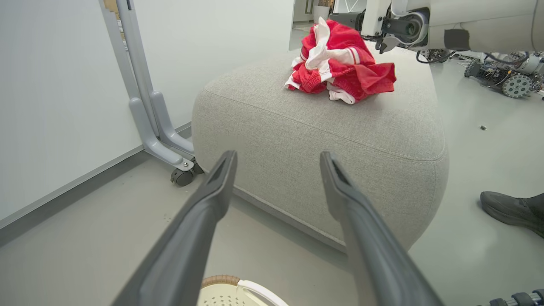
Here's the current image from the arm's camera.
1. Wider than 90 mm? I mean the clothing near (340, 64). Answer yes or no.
Yes
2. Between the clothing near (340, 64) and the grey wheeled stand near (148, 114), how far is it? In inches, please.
Approximately 23.4 in.
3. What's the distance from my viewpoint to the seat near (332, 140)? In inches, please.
14.0 in from the camera.
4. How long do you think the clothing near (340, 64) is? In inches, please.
Approximately 7.8 in.
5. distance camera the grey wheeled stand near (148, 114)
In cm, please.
Somewhere near 66.2 cm.
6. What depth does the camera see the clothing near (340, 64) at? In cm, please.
That's 38.7 cm.
